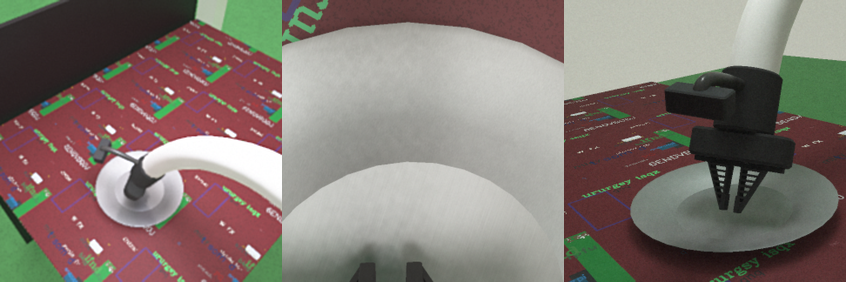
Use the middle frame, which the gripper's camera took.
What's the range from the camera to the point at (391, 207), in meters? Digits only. 0.15
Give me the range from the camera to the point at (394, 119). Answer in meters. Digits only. 0.14
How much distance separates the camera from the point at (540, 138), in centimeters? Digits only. 14
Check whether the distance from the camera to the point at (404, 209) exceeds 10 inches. No.
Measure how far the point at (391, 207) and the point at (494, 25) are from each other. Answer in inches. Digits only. 3
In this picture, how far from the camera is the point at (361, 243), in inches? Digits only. 6
